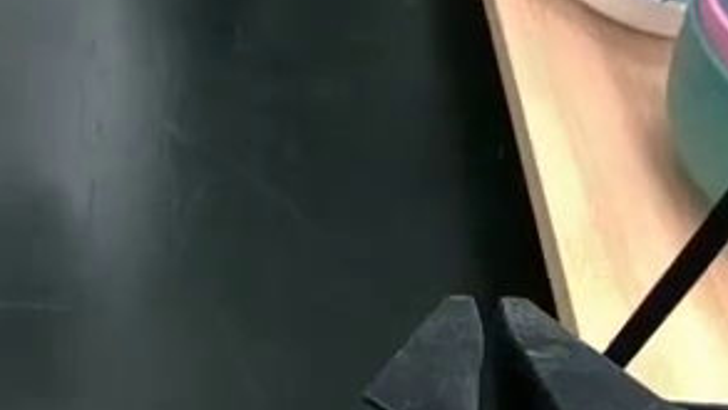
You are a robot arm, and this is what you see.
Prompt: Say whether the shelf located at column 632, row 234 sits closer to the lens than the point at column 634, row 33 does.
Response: yes

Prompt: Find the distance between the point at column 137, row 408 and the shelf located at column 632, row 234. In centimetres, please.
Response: Looks like 19.4 cm.

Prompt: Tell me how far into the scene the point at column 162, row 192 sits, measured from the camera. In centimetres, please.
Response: Maybe 34.6 cm.

